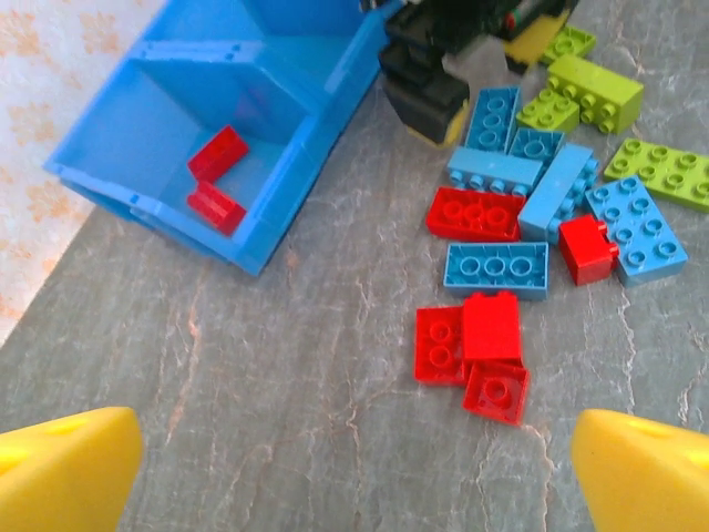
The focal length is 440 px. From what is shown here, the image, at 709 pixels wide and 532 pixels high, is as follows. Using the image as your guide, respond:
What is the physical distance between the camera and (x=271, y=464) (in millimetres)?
313

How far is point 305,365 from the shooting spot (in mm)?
337

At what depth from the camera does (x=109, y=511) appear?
0.084m

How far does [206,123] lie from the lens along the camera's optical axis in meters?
0.507

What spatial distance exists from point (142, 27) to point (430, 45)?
0.507 metres

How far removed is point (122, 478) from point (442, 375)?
0.213 meters

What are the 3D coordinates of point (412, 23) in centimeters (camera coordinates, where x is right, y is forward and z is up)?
(3.9, 26.6, 15.0)

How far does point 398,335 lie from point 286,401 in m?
0.100

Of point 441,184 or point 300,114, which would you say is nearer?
point 441,184

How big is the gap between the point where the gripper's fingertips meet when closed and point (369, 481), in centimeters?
21.5

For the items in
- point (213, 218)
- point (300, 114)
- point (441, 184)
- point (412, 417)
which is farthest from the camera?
point (213, 218)

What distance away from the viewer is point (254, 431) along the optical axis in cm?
33.1

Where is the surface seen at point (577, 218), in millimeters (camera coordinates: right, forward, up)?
(140, 265, 29)

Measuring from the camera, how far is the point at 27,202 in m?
0.530

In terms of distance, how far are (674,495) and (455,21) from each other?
25.6 cm

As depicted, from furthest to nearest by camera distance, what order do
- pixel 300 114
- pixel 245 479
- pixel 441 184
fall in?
1. pixel 300 114
2. pixel 441 184
3. pixel 245 479

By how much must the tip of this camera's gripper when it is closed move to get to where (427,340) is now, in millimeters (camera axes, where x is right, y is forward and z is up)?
(50, 190, -13)

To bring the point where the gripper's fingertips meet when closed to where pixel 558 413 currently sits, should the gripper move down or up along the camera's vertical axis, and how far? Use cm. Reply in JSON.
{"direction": "down", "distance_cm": 5.1}

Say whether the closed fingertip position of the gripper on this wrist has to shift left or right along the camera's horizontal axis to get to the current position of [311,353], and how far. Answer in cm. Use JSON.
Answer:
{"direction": "left", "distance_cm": 3.0}

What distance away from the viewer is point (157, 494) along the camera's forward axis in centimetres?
34.3

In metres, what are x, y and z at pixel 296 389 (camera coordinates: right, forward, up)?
(-0.040, 0.331, -0.093)

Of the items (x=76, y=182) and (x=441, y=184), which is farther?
(x=76, y=182)

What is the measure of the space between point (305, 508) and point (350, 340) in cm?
11.7

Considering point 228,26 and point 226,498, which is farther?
point 228,26

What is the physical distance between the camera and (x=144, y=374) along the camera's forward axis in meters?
0.404

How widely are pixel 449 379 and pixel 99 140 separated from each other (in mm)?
415

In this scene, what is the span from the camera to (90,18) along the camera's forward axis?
0.539m
